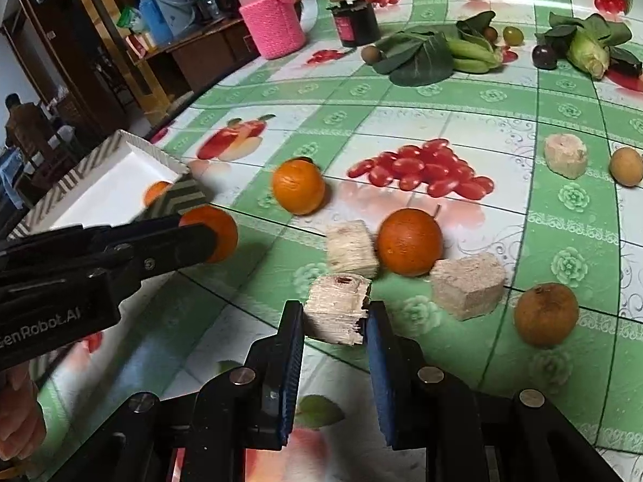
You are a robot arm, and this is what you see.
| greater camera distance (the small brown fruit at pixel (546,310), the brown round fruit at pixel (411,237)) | The brown round fruit. |
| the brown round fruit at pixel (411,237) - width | 1.2 inches. |
